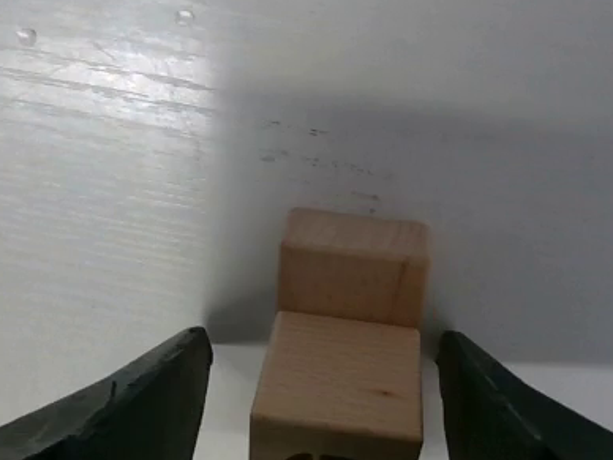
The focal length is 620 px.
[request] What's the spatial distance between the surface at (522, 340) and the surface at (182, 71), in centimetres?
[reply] 9.5 centimetres.
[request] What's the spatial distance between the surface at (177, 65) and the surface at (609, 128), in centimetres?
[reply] 8.1 centimetres.
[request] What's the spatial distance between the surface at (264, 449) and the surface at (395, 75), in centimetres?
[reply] 7.2 centimetres.
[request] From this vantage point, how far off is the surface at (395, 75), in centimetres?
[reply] 11.5 centimetres.
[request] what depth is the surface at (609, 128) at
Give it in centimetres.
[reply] 11.4 centimetres.
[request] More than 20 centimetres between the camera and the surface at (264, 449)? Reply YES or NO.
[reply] NO.
